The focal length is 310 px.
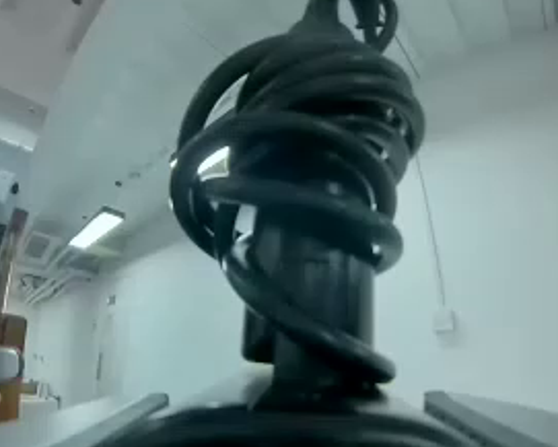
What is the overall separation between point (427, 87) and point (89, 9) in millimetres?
2940

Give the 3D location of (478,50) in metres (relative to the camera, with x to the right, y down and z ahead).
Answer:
(1.015, -0.902, 1.325)

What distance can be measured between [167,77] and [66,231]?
255.3 cm

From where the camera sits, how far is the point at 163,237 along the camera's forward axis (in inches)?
112.15

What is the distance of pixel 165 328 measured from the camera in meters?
2.360

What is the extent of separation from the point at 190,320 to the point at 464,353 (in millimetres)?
1800

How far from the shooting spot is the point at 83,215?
2963mm

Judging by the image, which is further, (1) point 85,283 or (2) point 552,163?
(1) point 85,283

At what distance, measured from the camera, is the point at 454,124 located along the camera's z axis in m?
1.319

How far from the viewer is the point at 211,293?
2097mm

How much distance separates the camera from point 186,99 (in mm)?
1741

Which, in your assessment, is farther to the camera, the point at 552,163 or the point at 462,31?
the point at 462,31

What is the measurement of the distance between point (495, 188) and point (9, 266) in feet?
10.408

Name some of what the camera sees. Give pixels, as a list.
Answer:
- cord (291,163)

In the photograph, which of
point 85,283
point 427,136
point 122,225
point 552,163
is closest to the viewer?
point 552,163

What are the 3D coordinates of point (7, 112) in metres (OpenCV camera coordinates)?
(-3.645, -1.535, 3.324)

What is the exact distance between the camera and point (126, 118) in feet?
6.031

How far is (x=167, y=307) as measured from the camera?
2.422m
